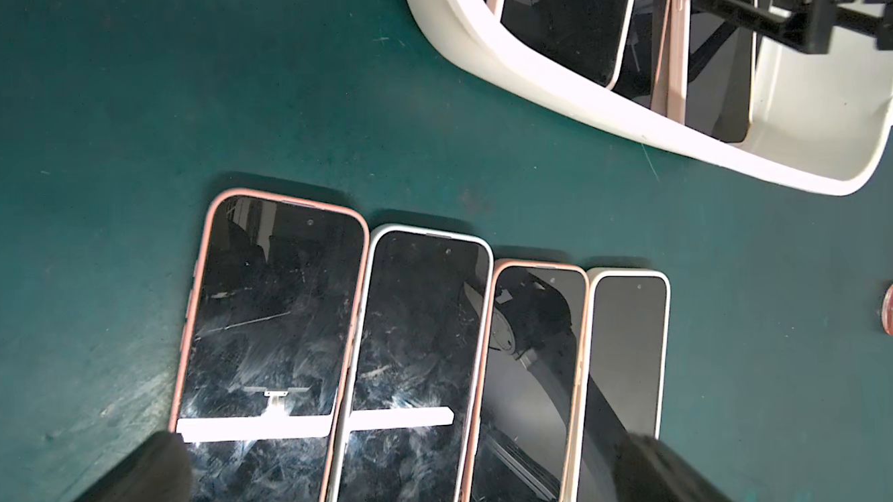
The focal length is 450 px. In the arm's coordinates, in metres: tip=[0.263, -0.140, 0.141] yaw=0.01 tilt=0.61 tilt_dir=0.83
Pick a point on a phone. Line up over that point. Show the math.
Phone: at (270, 330)
Spot straight below the gripper: (288, 315)
Gap right in the image ≈ -0.008 m
Gap up in the image ≈ -0.006 m
Image right, in the arm's axes = (cos(yaw), sin(yaw)) = (cos(0.01), sin(0.01)) = (1.000, 0.010)
Image up, in the arm's axes = (-sin(yaw), cos(yaw)) = (-0.010, 1.000)
Move = gap right × image right + gap up × image up = -0.008 × (1.000, 0.010) + (-0.006) × (-0.010, 1.000) = (-0.008, -0.006) m
Target = tip + move = (0.263, -0.140) + (-0.008, -0.006) = (0.255, -0.146) m
Length of the move = √((-0.008)² + (-0.006)²) = 0.010 m
Lined up before the move (within 0.02 m)? 0.010 < 0.02, so yes
